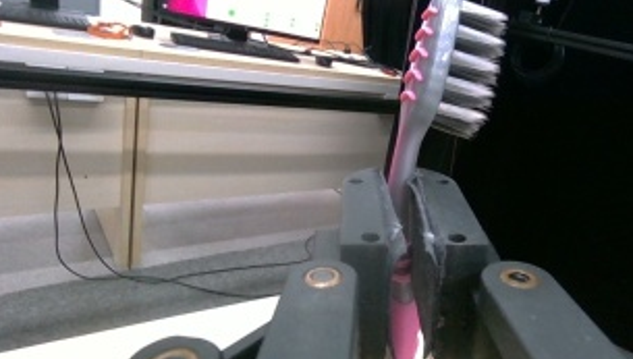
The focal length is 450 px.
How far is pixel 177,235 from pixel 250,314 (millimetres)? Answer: 1300 millimetres
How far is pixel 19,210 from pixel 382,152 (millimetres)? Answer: 1299 millimetres
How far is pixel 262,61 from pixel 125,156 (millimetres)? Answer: 525 millimetres
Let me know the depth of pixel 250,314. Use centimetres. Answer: 48.7 centimetres
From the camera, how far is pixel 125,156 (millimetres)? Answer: 1381 millimetres
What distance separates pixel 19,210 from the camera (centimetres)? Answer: 129.6 centimetres
